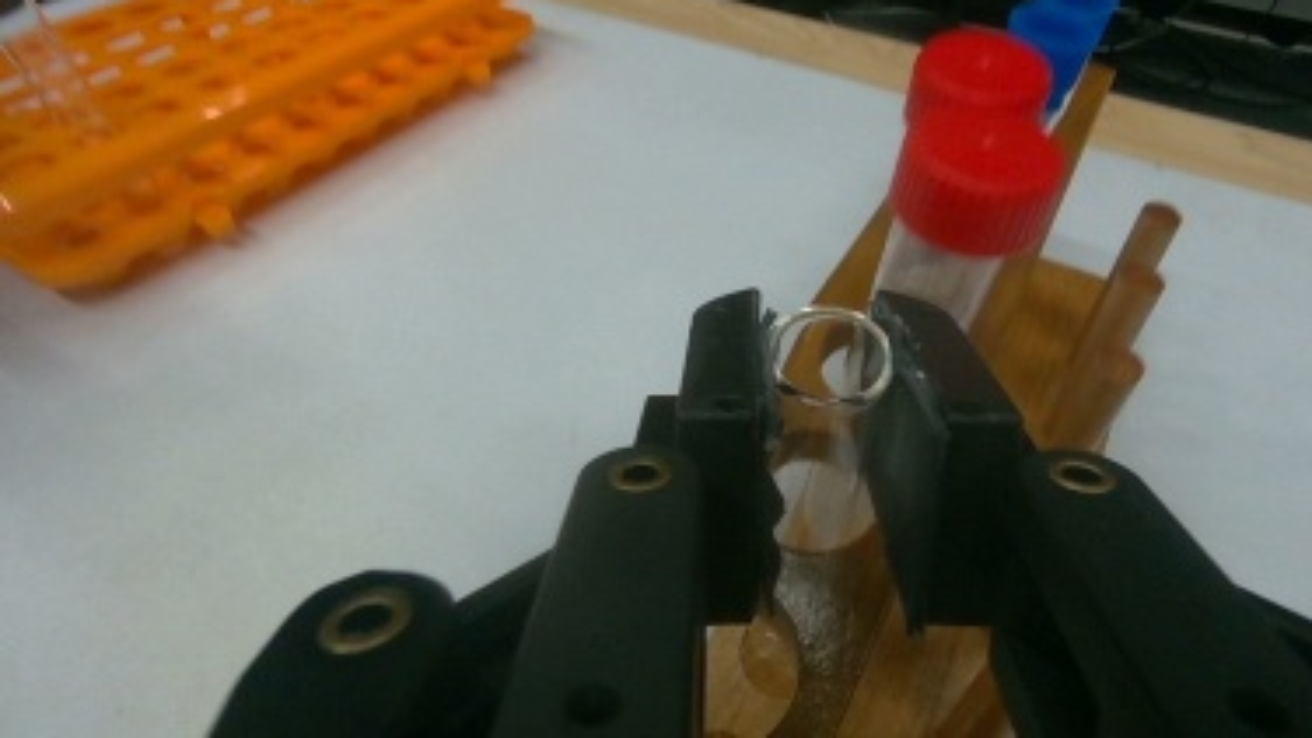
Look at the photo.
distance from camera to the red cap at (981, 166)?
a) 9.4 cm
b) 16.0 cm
a
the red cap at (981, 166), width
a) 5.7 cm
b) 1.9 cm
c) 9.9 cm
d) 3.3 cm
b
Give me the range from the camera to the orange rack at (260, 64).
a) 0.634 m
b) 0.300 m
b
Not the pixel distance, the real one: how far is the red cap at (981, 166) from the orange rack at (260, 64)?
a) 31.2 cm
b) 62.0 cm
a
